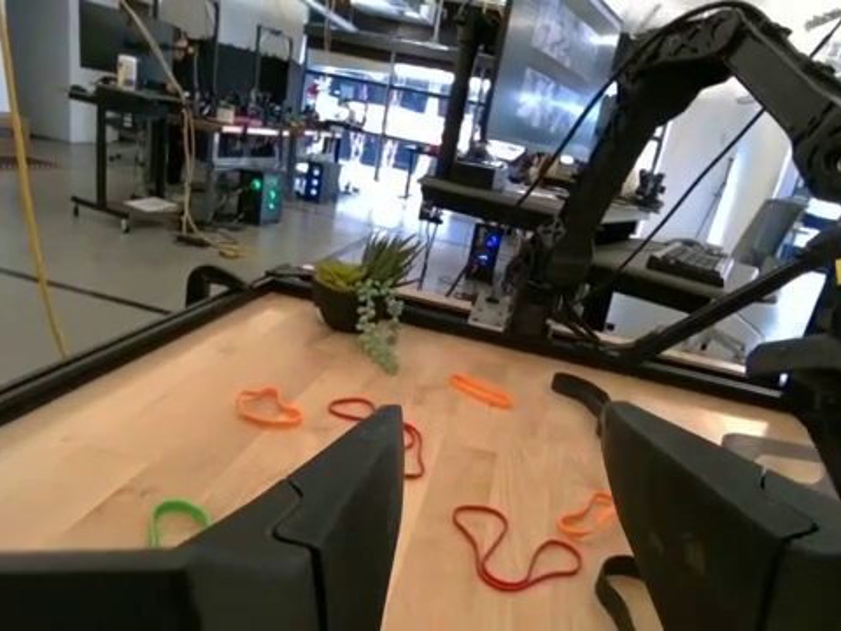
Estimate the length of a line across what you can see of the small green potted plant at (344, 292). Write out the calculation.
Physical size ~ 10.9 cm
Endpoints: (312, 286), (401, 304)
Size in pixels = sqrt((401 - 312)**2 + (304 - 286)**2) = 91 px
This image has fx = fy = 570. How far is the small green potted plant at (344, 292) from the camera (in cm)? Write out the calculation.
Distance from the camera = focal length * physical size / size in pixels = 570 * 10.9 / 91 = 68.3 cm
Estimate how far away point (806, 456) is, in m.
0.61
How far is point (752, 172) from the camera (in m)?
4.26
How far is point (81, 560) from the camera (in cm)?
3.5
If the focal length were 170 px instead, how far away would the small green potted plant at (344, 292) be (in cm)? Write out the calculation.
Distance from the camera = focal length * physical size / size in pixels = 170 * 10.9 / 91 = 20.4 cm
